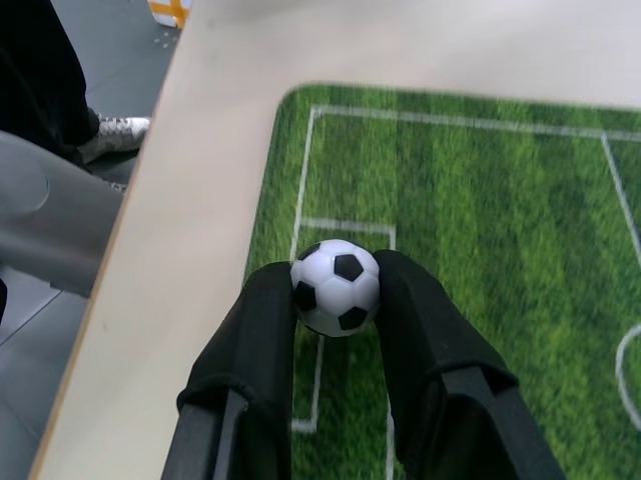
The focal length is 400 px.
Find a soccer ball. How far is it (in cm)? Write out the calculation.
Location: (338, 285)
Edges: (335, 239), (335, 337)
Apparent size = 337 - 239 = 98 px
Real size ≈ 2.2 cm
Depth = focal length × real size / apparent size = 400 × 2.2 / 98 = 9.0 cm
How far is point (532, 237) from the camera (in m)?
0.12
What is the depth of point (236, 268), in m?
0.12
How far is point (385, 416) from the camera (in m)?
0.10
